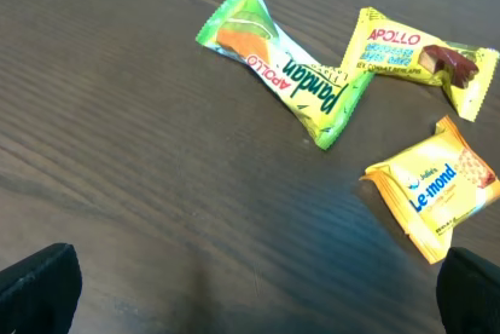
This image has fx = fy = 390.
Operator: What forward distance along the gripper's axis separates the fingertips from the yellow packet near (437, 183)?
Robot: 0.112m
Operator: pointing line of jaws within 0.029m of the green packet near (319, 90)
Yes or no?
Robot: no
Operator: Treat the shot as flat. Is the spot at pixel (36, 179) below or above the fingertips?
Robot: above
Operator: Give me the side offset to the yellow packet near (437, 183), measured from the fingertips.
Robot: 0.101m right
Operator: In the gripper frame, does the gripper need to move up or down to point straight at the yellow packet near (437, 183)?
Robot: down
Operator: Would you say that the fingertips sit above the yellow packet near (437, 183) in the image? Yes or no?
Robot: no
